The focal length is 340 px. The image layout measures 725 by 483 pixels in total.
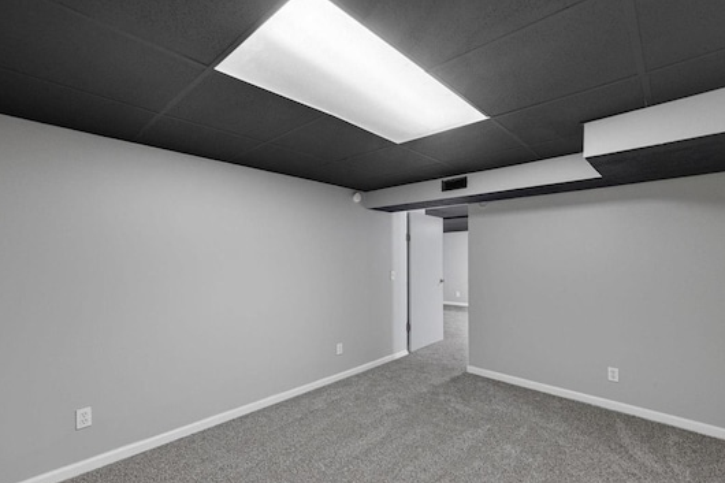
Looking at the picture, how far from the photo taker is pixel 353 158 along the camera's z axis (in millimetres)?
3069

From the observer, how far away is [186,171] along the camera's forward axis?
2.81 m

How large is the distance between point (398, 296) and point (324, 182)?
6.59 feet

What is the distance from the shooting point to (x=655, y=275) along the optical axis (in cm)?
299

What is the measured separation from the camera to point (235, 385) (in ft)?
9.80

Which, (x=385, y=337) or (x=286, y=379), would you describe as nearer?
(x=286, y=379)

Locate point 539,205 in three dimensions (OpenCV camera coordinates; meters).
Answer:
(1.90, -0.37, 3.72)

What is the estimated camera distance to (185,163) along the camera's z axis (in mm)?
2797

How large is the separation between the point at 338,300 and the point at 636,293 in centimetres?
290

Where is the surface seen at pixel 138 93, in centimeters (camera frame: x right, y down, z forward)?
(-120, -79, 184)

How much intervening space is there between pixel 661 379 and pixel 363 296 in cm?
295

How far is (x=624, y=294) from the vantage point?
3.14 meters

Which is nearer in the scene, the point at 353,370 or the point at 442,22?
the point at 442,22

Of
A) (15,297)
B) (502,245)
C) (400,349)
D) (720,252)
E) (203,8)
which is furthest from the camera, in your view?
(400,349)

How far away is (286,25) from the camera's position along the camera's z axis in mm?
1430

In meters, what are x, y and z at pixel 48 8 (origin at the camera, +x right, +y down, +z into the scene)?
(-1.13, -0.83, 1.23)

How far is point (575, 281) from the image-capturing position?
3.44 metres

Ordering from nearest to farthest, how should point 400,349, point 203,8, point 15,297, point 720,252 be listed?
point 203,8 < point 15,297 < point 720,252 < point 400,349

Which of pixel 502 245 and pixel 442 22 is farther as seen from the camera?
pixel 502 245

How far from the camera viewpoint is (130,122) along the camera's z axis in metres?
2.18

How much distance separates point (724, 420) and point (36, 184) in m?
5.16

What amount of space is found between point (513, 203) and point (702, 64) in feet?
7.56

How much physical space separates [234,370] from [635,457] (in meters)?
3.15
